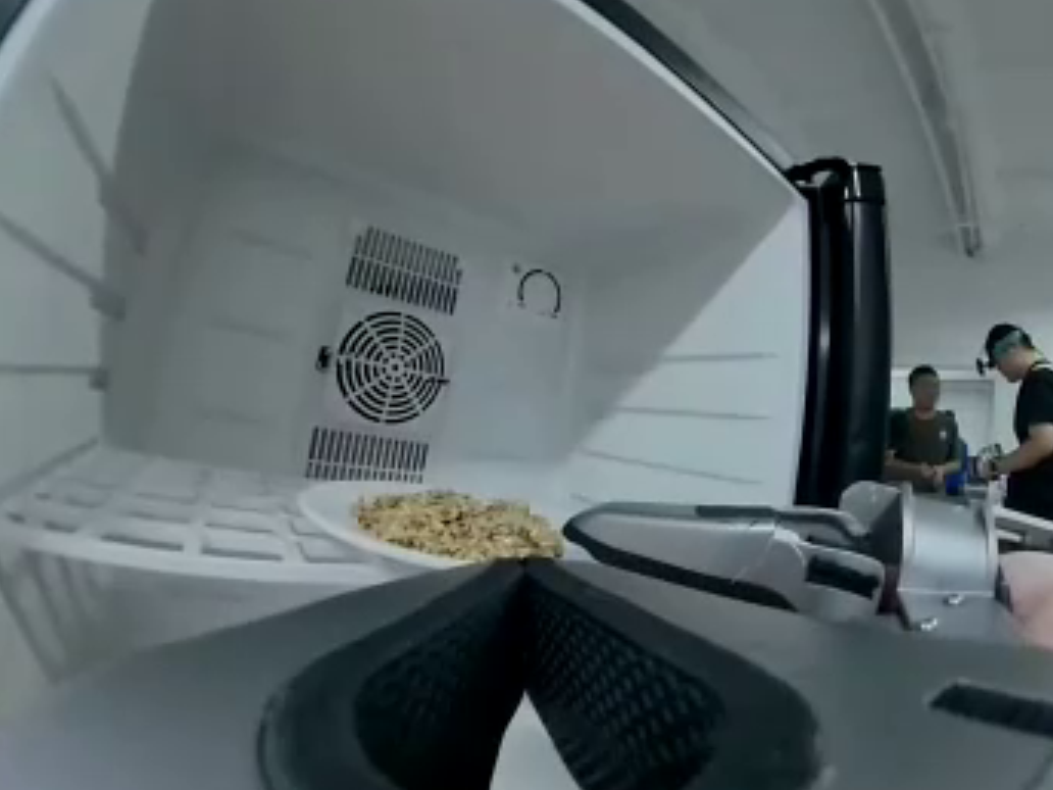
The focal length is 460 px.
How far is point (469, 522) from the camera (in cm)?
17.7
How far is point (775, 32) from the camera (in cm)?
224.3
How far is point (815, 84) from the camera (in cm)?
251.5
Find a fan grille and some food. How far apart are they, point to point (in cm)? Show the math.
Fan grille: at (390, 368), depth ≈ 32.0 cm
Food: at (463, 531), depth ≈ 17.1 cm
Gap across the image ≈ 8.6 cm
Depth gap = 32.0 − 17.1 = 14.9 cm
Total distance = √(gap across the image² + depth gap²) = √(8.6² + 14.9²) = 17.2 cm
